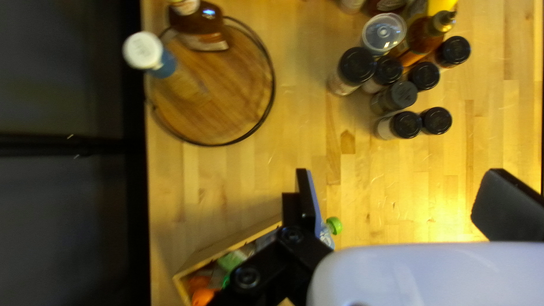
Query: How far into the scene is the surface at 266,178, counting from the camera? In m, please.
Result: 0.590 metres, roughly.
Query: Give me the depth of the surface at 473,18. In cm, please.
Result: Roughly 56.4 centimetres.
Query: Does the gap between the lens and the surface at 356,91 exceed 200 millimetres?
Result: yes
